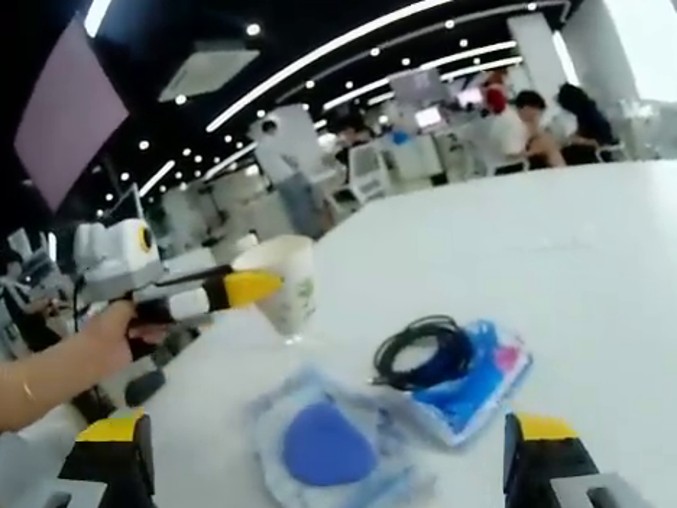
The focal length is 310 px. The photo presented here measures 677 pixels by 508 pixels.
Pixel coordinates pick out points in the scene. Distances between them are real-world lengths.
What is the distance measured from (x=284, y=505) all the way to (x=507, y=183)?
0.986 meters

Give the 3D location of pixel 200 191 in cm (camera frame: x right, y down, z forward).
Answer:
(-225.5, -107.1, 464.9)

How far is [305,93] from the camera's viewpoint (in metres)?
4.950

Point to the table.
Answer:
[666, 262]

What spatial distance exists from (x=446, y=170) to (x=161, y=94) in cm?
346.0

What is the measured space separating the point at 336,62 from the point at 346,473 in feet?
18.197

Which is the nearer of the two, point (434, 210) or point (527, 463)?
point (527, 463)

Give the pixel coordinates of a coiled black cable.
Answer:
(424, 349)

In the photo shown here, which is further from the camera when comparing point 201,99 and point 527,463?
point 201,99

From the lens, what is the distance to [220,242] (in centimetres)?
476.9

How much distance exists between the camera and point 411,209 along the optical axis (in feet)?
3.087

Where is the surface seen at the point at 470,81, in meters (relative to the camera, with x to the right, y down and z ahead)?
(2.459, -3.250, 4.688)

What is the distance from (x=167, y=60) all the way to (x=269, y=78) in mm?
1897

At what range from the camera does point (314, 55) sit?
3.772 meters

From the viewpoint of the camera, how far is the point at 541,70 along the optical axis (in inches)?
144.96

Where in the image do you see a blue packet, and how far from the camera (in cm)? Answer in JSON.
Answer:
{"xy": [470, 378], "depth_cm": 25.4}

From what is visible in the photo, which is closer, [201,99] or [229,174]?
[201,99]

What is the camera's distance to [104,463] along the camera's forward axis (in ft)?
0.176

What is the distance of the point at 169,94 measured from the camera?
273.7 centimetres

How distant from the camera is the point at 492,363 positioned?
26.0 centimetres
